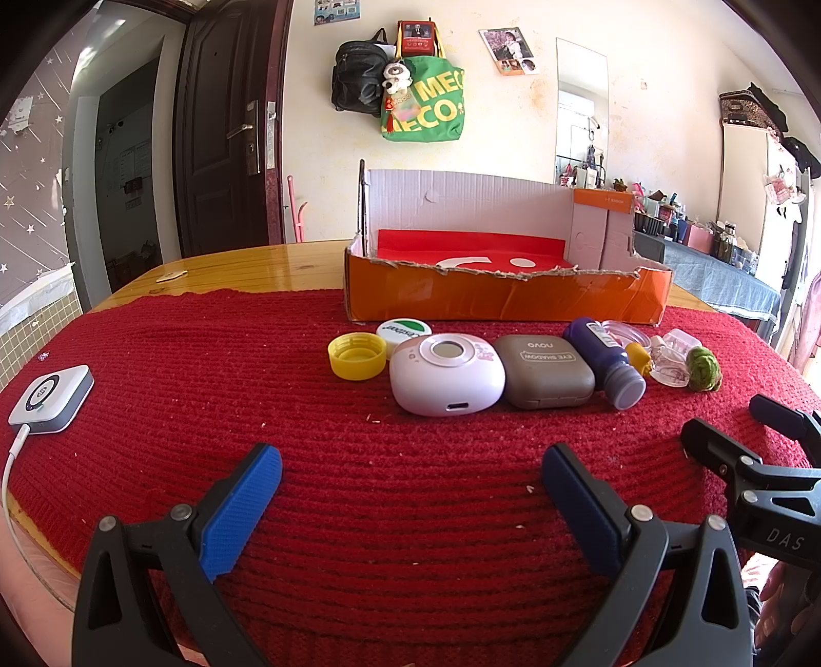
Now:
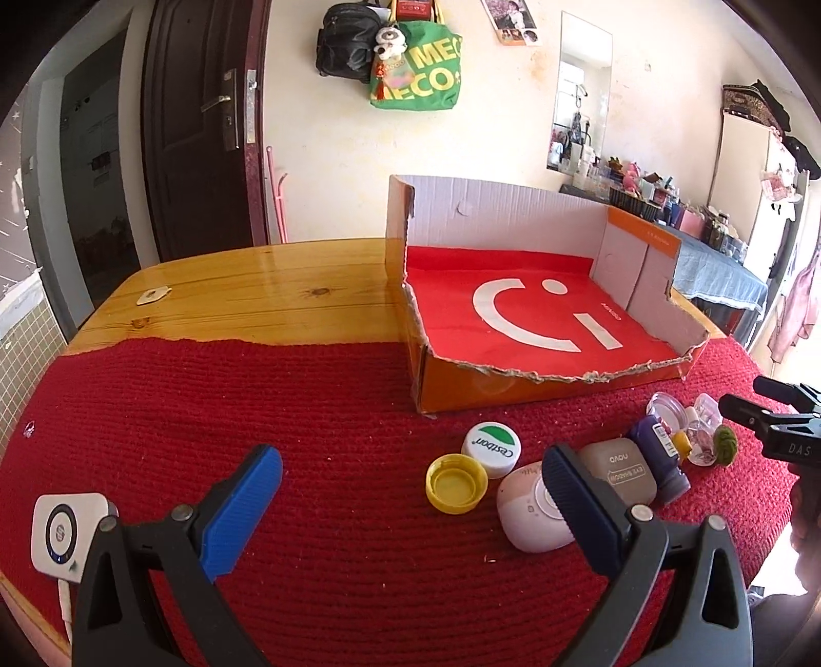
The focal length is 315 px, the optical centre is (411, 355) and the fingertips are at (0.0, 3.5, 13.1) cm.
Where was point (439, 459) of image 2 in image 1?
[347, 336]
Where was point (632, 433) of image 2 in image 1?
[566, 334]
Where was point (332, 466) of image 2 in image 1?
[265, 350]
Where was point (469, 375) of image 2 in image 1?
[383, 271]
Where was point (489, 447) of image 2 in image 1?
[397, 331]
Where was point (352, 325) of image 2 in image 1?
[324, 282]
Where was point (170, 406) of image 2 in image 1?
[162, 324]
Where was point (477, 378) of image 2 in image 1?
[391, 274]
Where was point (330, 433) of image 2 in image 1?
[273, 332]
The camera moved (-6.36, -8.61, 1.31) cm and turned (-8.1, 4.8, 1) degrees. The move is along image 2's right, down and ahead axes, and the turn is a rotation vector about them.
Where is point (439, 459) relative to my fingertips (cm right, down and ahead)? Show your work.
Match in image 1: (347, 336)
Lens distortion: small
With the camera's turn undone = (347, 336) rotated by (8.1, -4.8, -1) degrees = (317, 291)
Shift in y = 291 - 459 = -168 px
Pixels from centre = 291 - 355 = -64 px
Depth = (focal length * move down - pixels from centre * move ahead) / shift = (315 * (-8.61) - (-64) * 1.31) / (-168) = (-2712.15 - (-83.84)) / (-168) = -2628.31 / (-168) = 15.6 cm
Right of the camera: about 1.5 cm
Down from the camera: about 5.4 cm
Offset = (right, down, depth) - fingertips = (1.5, 5.4, 15.6) - (0.0, 3.5, 13.1) = (1.5, 1.9, 2.5) cm
Between the fingers? no
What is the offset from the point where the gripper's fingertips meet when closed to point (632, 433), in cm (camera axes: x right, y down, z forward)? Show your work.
Match in image 1: (566, 334)
Lens distortion: too large to triangulate
Estimated depth: about 15.7 cm
Right of the camera: about 13.9 cm
Down from the camera: about 4.8 cm
Offset = (right, down, depth) - fingertips = (13.9, 4.8, 15.7) - (0.0, 3.5, 13.1) = (13.9, 1.3, 2.6) cm
Between the fingers? no
